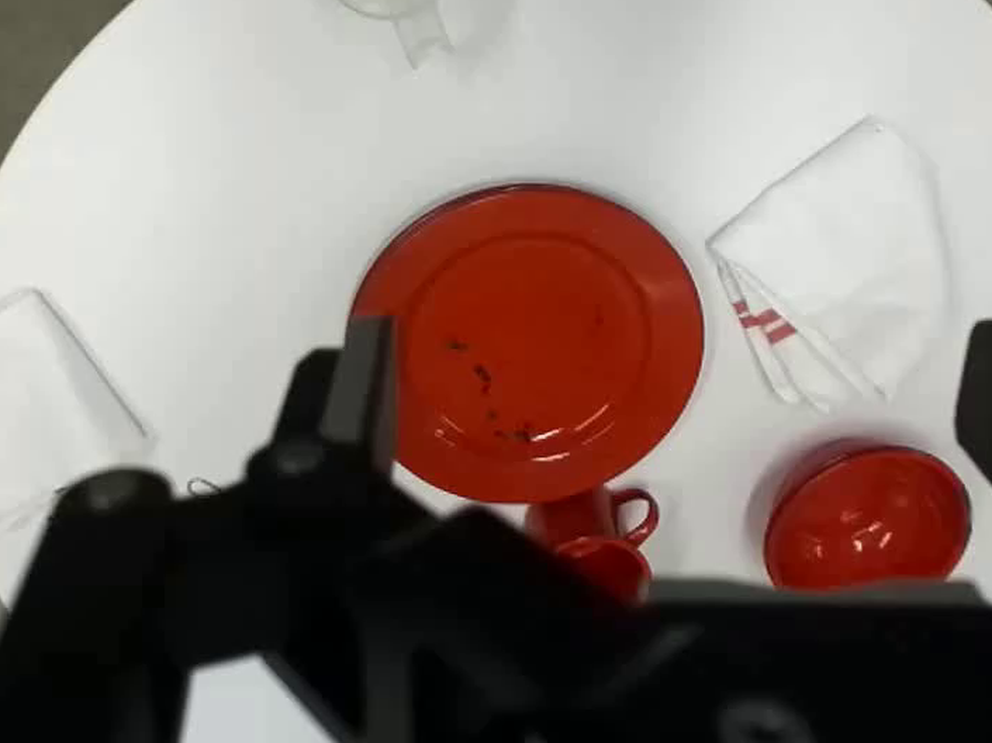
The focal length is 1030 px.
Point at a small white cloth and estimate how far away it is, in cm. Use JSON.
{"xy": [833, 266], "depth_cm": 76.9}
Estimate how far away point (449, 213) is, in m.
0.717
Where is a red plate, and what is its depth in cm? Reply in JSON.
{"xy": [532, 287], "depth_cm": 75.1}
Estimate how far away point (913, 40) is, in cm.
71.2
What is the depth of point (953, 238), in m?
0.770
